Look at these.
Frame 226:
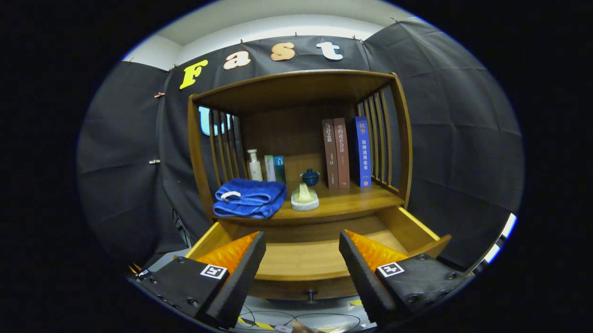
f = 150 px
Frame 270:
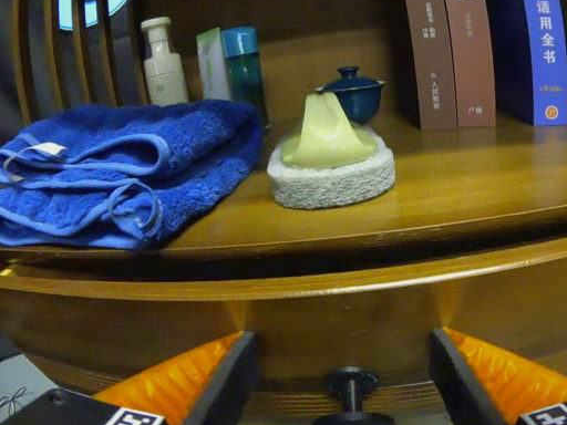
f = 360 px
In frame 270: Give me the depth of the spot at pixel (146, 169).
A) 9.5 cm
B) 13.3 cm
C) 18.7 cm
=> C
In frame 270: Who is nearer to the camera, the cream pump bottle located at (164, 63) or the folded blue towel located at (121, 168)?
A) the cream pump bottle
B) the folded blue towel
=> B
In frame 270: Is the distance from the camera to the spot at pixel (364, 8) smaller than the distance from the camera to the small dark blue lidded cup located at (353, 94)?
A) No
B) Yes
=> A
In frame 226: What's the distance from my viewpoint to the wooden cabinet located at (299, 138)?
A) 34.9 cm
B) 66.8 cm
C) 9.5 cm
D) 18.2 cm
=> B
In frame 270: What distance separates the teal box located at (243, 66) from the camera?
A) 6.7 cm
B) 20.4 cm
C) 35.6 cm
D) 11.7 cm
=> C
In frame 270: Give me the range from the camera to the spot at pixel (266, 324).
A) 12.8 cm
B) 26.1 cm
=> A
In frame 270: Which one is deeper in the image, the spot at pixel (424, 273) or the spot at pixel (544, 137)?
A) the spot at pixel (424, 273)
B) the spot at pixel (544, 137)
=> B
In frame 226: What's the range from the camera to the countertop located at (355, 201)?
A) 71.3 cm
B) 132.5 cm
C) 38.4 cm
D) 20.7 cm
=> C
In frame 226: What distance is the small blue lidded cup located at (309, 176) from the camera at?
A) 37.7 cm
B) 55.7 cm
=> B
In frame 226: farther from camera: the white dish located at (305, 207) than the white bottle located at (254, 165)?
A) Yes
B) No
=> B
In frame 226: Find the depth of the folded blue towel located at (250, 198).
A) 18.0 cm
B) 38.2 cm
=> B
